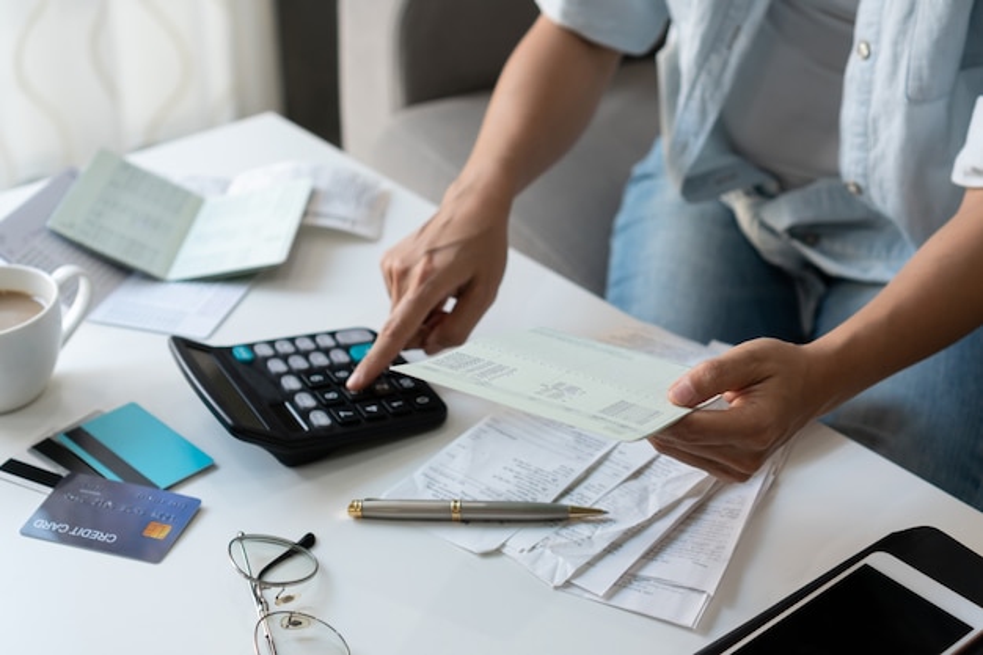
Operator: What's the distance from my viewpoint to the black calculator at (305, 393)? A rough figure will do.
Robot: 97 cm.
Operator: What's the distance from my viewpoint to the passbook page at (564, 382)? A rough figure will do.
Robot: 89 cm.
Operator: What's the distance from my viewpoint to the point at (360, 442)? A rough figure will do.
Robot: 96 cm.
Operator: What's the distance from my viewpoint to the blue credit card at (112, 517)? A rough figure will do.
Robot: 90 cm.
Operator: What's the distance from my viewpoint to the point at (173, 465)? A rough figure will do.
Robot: 94 cm.
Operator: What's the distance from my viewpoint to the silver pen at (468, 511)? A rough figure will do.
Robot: 91 cm.
